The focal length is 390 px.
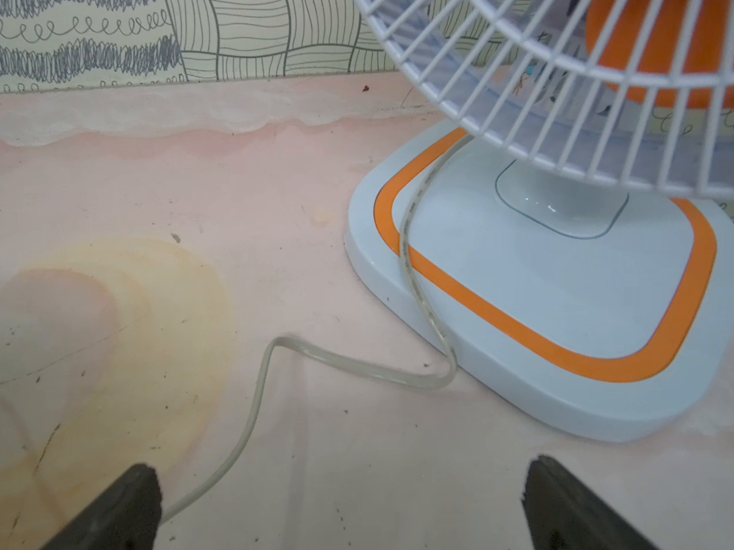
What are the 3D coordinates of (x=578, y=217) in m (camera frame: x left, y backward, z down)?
(-0.115, -0.226, -0.030)

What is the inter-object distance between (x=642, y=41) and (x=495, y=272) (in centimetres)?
11.3

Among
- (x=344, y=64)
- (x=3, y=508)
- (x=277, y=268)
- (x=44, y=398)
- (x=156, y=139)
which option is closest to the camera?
(x=3, y=508)

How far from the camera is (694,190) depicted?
0.401ft

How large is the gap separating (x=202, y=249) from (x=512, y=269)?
0.566 feet

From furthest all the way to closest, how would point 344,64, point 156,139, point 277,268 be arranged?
1. point 344,64
2. point 156,139
3. point 277,268

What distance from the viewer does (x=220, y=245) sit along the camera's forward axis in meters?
0.232

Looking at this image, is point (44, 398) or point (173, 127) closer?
point (44, 398)

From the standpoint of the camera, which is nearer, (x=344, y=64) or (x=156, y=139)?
(x=156, y=139)

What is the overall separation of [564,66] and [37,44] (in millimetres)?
442

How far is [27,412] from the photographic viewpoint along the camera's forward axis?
0.542 feet

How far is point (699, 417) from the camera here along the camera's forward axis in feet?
0.614

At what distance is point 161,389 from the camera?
17.6cm

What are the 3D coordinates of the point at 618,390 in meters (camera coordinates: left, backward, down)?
(-0.100, -0.168, 0.043)

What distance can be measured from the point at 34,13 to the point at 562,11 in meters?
0.425

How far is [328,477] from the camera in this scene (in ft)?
0.526

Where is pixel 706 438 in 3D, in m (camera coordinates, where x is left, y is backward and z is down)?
(-0.143, -0.183, 0.064)

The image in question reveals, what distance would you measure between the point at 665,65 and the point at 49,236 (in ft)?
0.979

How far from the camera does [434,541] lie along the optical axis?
151 millimetres

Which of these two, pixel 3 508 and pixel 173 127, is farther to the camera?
pixel 173 127

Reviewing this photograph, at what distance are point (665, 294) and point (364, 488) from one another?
0.165 meters

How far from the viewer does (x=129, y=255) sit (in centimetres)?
22.2

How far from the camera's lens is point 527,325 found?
0.604ft
